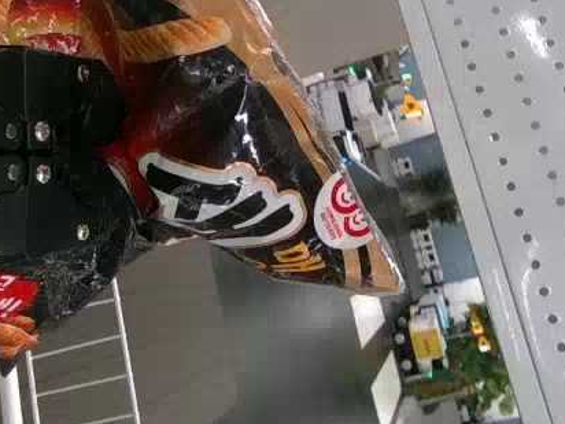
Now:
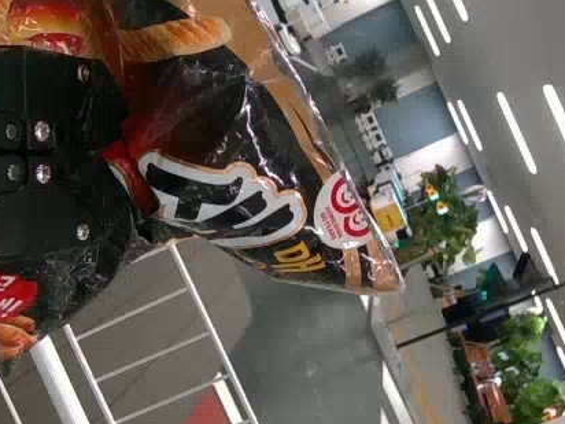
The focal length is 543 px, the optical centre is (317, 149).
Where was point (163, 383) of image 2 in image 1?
out of view
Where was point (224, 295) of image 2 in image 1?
[212, 374]
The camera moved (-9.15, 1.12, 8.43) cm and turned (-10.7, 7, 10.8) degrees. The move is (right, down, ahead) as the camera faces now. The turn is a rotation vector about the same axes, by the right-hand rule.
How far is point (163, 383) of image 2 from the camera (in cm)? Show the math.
In image 1: out of view, so can't triangulate
Depth ≈ 70.0 cm
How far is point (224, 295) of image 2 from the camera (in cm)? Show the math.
In image 1: (212, 374)
Lens distortion: small
Without the rotation = (212, 374) rotated by (10.7, -7, -10.8) degrees = (184, 288)
Disparity in x = 184 - 224 = -40 px
Pixels from centre = 184 - 317 = -133 px
Depth = (focal length * move right - pixels from centre * move ahead) / disparity = (543 * (-9.15) - (-133) * 8.43) / (-40) = (-4968.45 - (-1121.19)) / (-40) = -3847.26 / (-40) = 96.2 cm
